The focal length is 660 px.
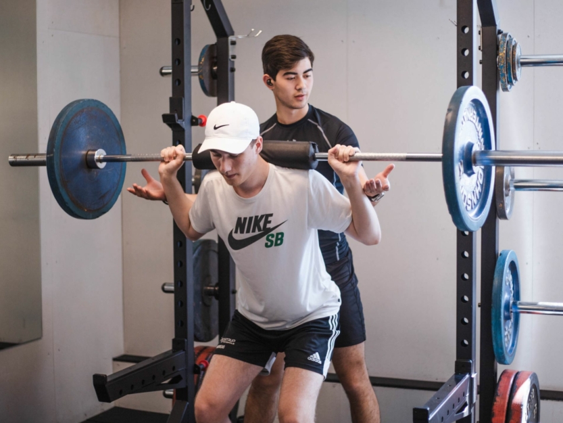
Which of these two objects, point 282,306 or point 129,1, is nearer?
point 282,306

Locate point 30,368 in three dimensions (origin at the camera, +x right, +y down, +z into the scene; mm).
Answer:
(-1418, 887, 3734)

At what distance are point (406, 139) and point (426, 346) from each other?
3.78 feet

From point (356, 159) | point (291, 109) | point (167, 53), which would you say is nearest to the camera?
point (356, 159)

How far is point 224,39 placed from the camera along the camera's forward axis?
3.26 m

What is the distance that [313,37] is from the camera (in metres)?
3.89

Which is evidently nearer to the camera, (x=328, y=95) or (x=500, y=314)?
(x=500, y=314)

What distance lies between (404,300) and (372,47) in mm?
1440

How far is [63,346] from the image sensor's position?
13.0 ft

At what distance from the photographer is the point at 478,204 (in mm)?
2351

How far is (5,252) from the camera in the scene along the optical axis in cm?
357

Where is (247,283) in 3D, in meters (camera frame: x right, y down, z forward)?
(-0.12, 0.26, 2.39)

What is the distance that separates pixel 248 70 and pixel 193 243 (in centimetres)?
128

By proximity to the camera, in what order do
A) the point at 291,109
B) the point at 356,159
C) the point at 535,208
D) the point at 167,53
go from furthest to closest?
the point at 167,53, the point at 535,208, the point at 291,109, the point at 356,159

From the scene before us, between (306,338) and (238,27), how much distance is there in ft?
7.83

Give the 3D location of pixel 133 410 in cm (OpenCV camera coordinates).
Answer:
(-96, 129, 429)

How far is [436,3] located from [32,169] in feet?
7.85

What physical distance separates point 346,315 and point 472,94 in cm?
102

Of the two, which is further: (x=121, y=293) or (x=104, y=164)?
(x=121, y=293)

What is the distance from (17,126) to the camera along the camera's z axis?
3.61 meters

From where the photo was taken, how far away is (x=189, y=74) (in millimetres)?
2961

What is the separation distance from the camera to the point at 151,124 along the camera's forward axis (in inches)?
168

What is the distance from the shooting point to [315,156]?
231 cm
